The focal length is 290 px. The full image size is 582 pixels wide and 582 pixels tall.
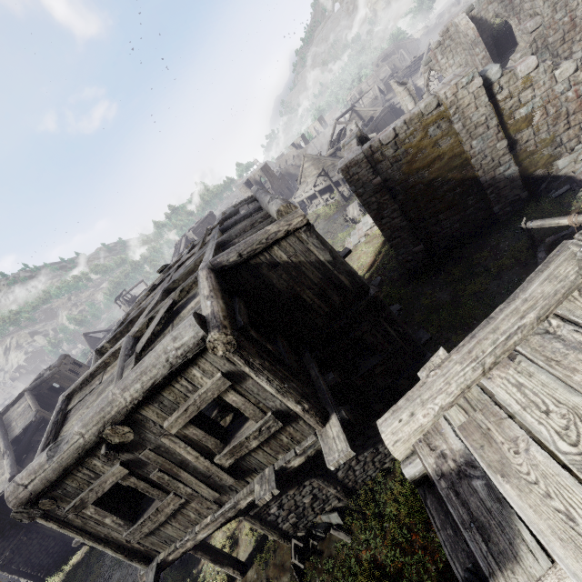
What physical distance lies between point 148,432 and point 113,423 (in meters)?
0.56

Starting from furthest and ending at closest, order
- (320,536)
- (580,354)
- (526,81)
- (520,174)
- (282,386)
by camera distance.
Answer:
(520,174) → (526,81) → (320,536) → (282,386) → (580,354)

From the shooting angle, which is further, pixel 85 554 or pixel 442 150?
pixel 85 554

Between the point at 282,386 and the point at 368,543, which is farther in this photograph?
the point at 368,543

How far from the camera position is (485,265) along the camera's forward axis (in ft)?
42.9

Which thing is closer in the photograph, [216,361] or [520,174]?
[216,361]

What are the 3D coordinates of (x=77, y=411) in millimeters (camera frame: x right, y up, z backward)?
(-4460, -2520, -6086)

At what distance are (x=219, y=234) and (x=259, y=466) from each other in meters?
7.01

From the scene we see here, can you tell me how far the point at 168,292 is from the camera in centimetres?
866

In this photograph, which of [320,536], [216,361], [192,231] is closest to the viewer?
[216,361]

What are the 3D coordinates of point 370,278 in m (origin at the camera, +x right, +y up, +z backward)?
(5.55, 0.86, -20.28)

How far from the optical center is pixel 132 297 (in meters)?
66.0

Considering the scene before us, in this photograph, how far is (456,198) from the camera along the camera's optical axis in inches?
543

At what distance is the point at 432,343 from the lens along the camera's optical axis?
11.9m

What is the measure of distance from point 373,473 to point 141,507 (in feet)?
22.0

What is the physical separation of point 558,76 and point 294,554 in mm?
18813

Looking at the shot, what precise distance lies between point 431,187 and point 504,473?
14.1 meters

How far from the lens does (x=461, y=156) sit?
1268 cm

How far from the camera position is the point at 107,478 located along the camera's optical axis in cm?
486

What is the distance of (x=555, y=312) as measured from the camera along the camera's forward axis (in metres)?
2.42

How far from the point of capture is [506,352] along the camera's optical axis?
2.52 m

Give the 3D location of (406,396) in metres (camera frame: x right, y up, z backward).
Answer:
(1.17, -1.07, -2.97)

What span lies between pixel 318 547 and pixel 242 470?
601 cm
